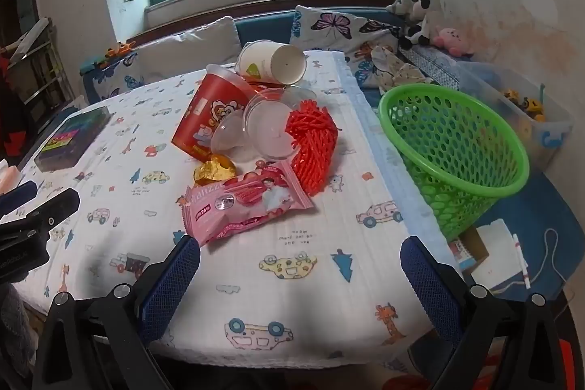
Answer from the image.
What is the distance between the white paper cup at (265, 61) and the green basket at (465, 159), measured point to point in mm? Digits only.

437

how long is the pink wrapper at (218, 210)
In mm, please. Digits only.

127

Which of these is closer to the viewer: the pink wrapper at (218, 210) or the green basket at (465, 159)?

pink wrapper

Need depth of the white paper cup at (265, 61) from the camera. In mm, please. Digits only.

290

